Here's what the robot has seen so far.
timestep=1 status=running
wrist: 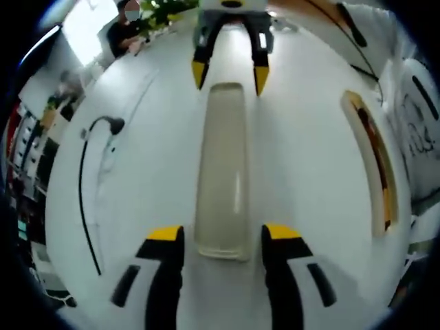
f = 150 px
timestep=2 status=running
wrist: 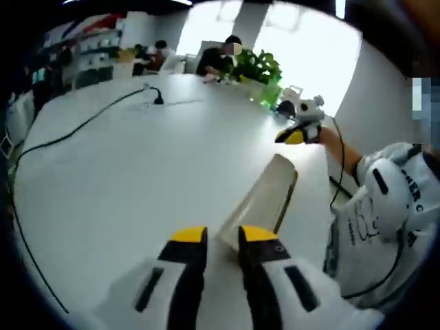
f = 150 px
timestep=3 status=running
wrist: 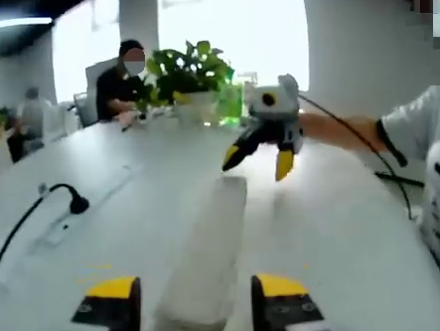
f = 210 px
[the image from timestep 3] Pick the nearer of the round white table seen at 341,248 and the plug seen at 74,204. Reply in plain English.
The round white table, I think.
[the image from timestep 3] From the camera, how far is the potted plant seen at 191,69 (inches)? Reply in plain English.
The potted plant seen at 191,69 sits about 31.7in away.
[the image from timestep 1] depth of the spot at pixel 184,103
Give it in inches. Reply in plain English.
Somewhere near 8.6in.
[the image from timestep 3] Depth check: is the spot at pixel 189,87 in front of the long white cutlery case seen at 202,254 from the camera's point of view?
No
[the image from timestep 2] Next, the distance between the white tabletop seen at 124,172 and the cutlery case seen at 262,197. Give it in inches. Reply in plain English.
The distance is about 9.0in.
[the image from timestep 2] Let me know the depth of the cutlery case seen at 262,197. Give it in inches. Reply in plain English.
That's 8.5in.
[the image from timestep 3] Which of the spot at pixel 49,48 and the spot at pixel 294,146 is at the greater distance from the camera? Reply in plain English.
The spot at pixel 49,48 is more distant.
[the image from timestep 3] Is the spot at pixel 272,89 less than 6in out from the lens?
No
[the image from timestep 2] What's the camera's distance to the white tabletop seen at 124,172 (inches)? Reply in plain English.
I'd say 7.6in.
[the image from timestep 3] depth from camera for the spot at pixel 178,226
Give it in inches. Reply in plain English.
Close to 10.6in.
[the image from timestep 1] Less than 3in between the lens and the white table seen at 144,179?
No
